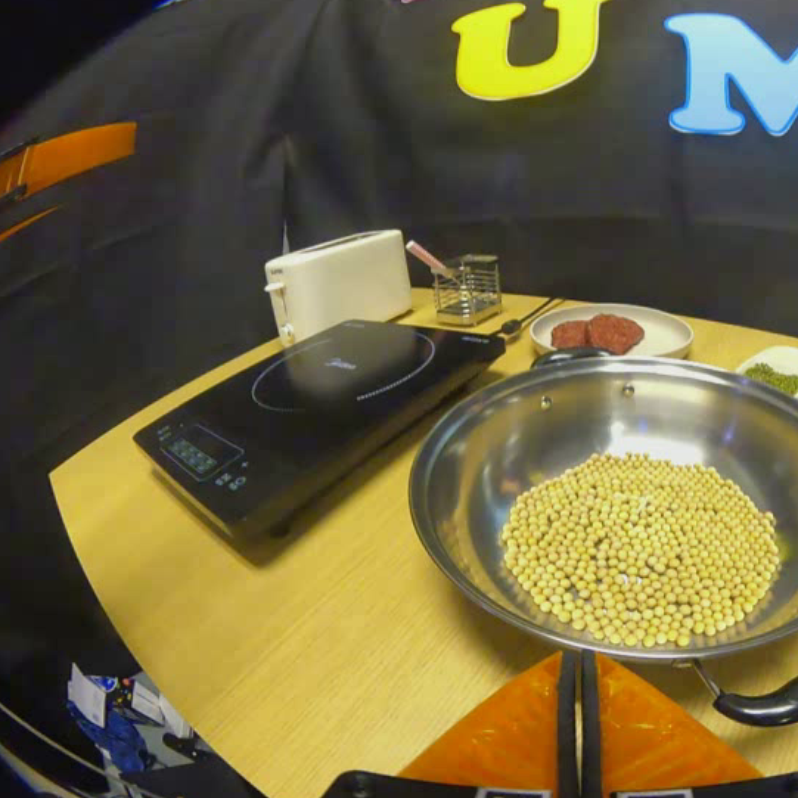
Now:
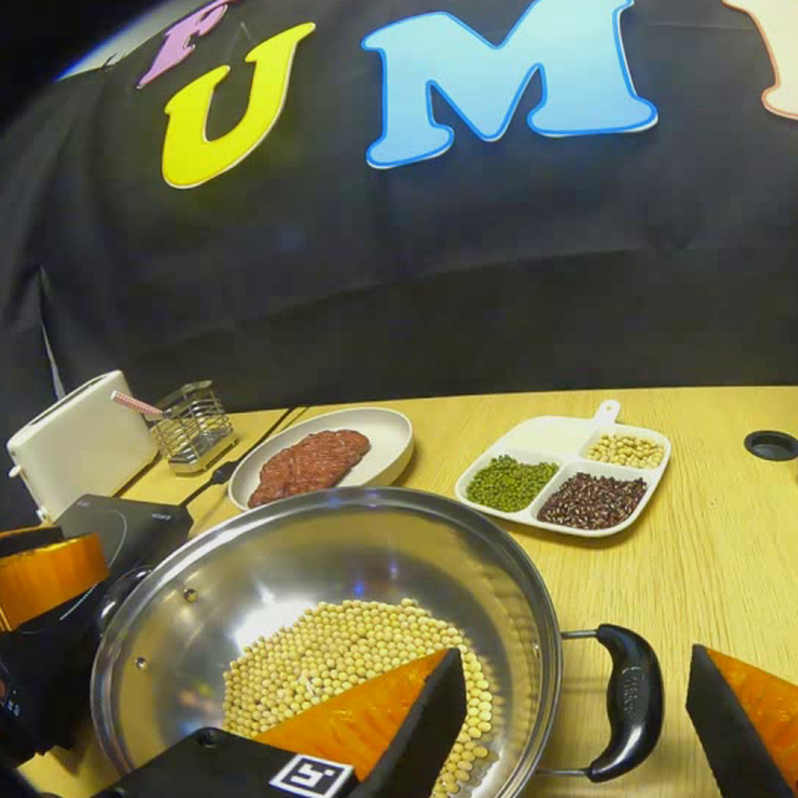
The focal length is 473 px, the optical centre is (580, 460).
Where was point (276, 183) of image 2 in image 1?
[575, 116]
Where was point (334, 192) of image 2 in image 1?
[630, 137]
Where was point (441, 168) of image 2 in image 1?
[729, 144]
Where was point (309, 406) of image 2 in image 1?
[567, 299]
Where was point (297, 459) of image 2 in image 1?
[592, 328]
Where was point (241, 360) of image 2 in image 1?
[507, 250]
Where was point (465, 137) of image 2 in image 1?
[754, 126]
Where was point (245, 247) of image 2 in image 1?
[535, 159]
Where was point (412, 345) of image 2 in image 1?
[677, 274]
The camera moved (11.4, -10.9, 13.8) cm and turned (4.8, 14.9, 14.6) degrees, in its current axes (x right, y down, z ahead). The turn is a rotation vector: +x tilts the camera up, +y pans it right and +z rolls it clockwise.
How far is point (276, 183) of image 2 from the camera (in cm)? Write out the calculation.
Same point in image 1: (575, 116)
Lens distortion: too large to triangulate
Depth by eye: about 44.9 cm
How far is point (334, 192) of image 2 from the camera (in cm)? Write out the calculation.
Same point in image 1: (630, 137)
Lens distortion: too large to triangulate
Depth by eye: about 46.8 cm
